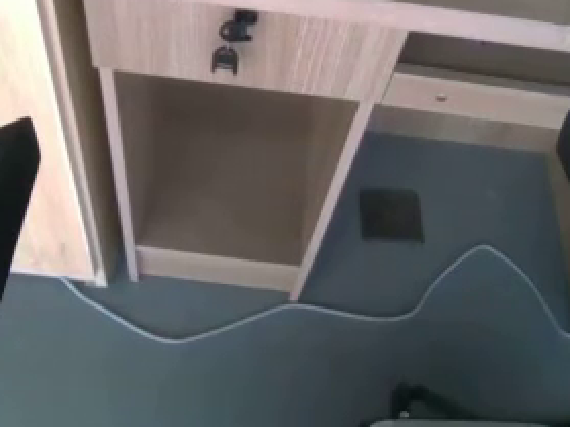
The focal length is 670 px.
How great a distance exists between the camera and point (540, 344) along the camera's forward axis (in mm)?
1220

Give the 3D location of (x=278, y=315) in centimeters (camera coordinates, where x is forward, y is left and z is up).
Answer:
(117.1, 1.3, -17.4)

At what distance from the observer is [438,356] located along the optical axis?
46.46 inches

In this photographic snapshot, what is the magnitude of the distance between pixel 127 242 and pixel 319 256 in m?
0.365

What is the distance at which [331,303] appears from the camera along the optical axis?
1.196 m

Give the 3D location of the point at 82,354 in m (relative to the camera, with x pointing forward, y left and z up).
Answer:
(1.088, 0.329, -0.229)

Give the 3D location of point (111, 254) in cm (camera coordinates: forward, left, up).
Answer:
(107.3, 28.0, -6.6)

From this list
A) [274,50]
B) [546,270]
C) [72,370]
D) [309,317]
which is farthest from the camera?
[546,270]

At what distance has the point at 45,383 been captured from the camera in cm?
105.8

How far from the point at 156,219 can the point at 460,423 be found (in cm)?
53.3

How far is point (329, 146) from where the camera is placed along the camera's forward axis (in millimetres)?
924

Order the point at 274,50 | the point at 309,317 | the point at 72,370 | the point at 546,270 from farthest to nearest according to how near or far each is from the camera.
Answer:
the point at 546,270
the point at 309,317
the point at 72,370
the point at 274,50

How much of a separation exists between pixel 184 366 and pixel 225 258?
193 millimetres

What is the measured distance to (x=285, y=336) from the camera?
1155 millimetres

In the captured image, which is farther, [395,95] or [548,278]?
[548,278]

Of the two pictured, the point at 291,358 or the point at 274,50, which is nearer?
the point at 274,50

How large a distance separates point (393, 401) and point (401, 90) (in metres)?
0.615

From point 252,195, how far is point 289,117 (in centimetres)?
18.0

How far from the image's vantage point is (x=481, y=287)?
4.112 ft

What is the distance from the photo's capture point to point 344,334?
1.172 metres

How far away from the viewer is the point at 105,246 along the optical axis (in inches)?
40.26

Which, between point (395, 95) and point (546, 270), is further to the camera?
point (546, 270)

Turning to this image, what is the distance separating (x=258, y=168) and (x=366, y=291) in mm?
290
